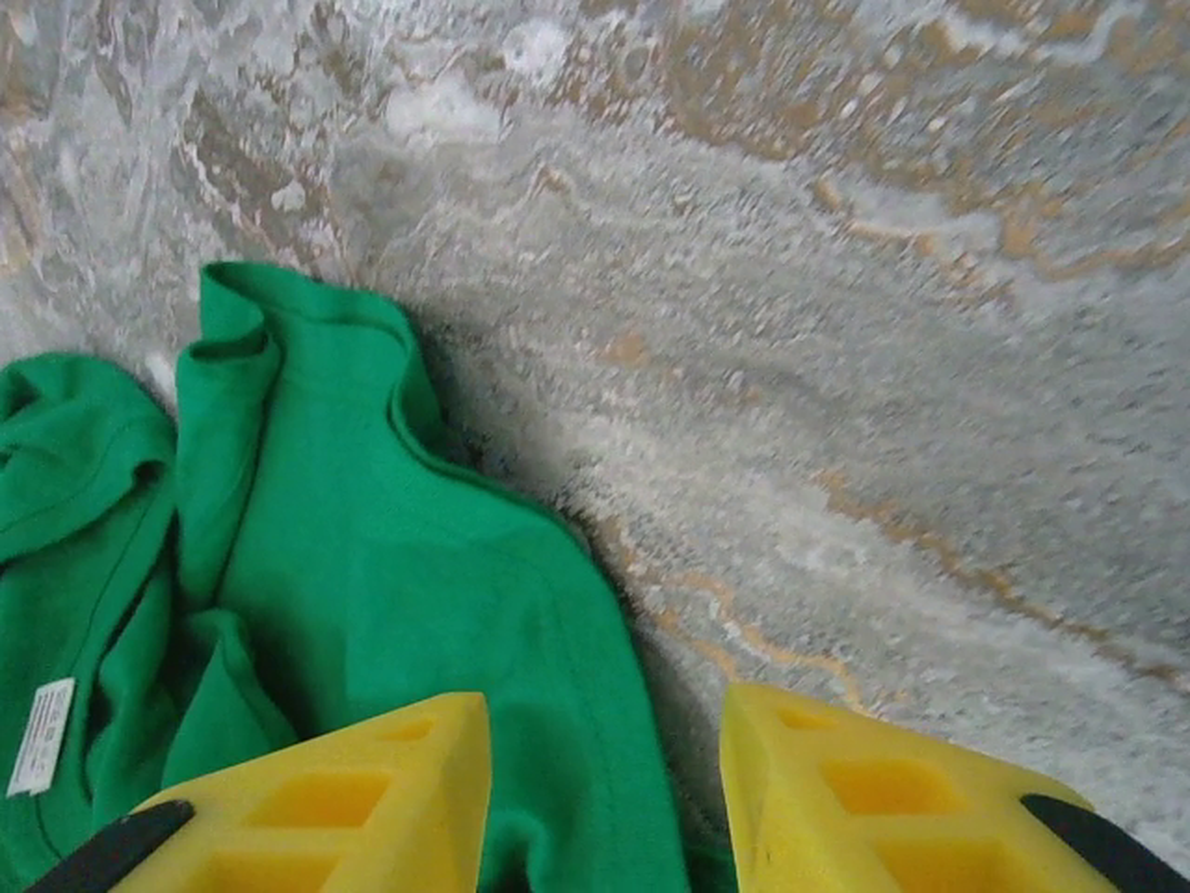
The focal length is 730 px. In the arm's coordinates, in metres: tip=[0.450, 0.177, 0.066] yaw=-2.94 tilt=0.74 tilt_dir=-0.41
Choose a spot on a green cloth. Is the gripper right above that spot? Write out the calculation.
Green cloth: pixel (270, 575)
Spot straight below the gripper: (758, 632)
Offset right in the picture ~ -0.150 m
Offset up in the picture ~ -0.005 m (as if seen from straight overhead; perspective puts the point's pixel above the landing spot)
Picture right, in the arm's axes = (cos(yaw), sin(yaw)) = (cos(-2.94), sin(-2.94)) = (-0.980, -0.200)
Picture up, in the arm's axes = (-sin(yaw), cos(yaw)) = (0.200, -0.980)
Move = offset right * picture right + offset up * picture up = -0.150 * (-0.980, -0.200) + (-0.005) * (0.200, -0.980) = (0.146, 0.035) m
Target = tip + move = (0.450, 0.177) + (0.146, 0.035) = (0.596, 0.212) m
Distance to move = sqrt(0.146**2 + 0.035**2) = 0.150 m
Lined up (within 0.02 m)? 0.150 >= 0.02, so no
